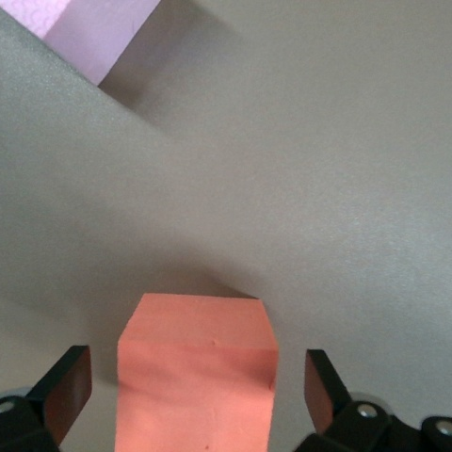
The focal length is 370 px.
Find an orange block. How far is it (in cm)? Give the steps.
Position in the image: (197, 378)
Opposite edges: (118, 372), (276, 376)
Span in the image = sqrt((276 - 118)^2 + (376 - 372)^2) = 158 px
Actual span ≈ 5.9 cm
Depth = focal length * actual span / span in the image = 370 * 5.9 / 158 = 13.8 cm
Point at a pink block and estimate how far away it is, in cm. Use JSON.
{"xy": [92, 28], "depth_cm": 13.7}
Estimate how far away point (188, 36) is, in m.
0.175
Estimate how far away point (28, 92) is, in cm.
17.6
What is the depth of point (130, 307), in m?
0.194
